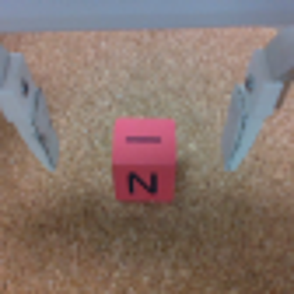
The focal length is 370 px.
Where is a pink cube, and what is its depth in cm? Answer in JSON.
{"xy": [148, 159], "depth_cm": 18.1}
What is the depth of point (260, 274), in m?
0.186
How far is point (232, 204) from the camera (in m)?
0.210
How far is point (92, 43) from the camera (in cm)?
30.3
